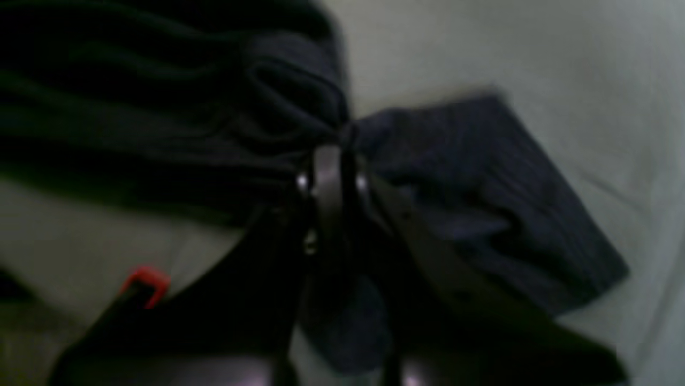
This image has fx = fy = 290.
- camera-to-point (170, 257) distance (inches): 5.9
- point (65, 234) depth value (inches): 6.0
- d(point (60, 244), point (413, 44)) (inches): 8.5
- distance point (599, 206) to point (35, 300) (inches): 11.9
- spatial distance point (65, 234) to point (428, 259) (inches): 7.4
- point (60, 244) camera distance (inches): 6.0
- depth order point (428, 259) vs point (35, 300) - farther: point (35, 300)
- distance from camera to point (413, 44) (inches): 6.3
